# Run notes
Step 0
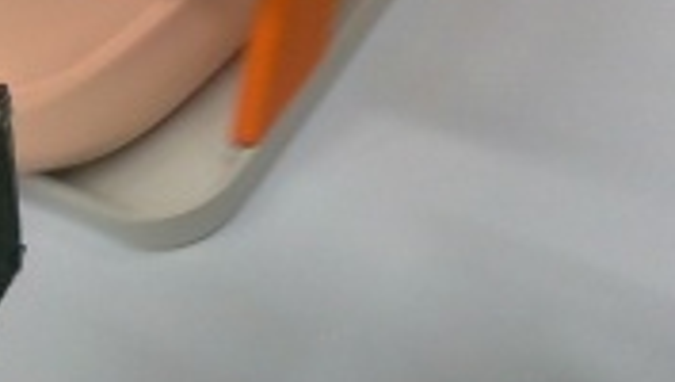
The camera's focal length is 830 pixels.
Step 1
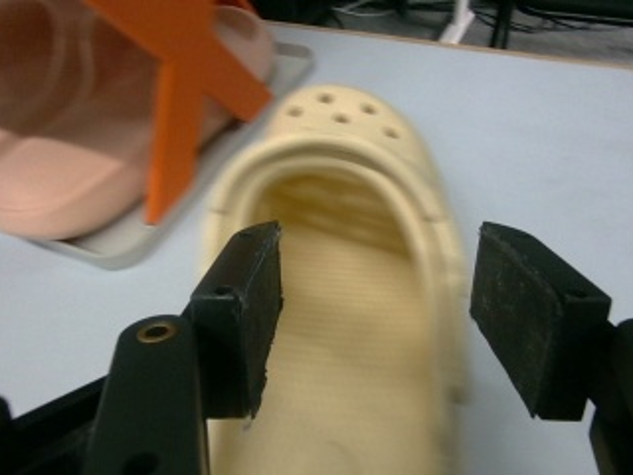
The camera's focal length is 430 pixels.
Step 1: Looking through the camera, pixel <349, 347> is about 0.190 meters away.
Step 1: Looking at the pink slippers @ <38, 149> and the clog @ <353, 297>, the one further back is the pink slippers.
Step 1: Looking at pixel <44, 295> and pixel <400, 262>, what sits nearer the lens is pixel <400, 262>.
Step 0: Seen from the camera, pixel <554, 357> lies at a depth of 0.180 meters.
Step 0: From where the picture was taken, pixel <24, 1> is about 0.206 meters away.
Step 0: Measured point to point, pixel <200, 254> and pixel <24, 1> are 0.080 meters apart.
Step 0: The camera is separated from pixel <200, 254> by 0.202 meters.
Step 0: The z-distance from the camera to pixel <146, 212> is 0.208 meters.
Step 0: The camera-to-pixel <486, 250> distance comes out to 0.197 meters.
